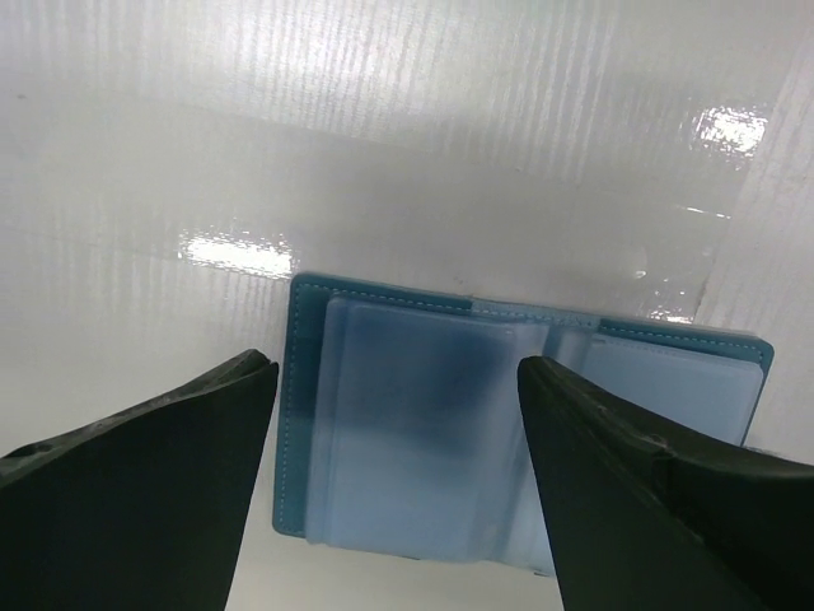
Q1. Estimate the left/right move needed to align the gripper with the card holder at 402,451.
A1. right 2 millimeters

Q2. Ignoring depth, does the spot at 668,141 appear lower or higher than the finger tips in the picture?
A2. higher

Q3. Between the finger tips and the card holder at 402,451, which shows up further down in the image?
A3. the card holder at 402,451

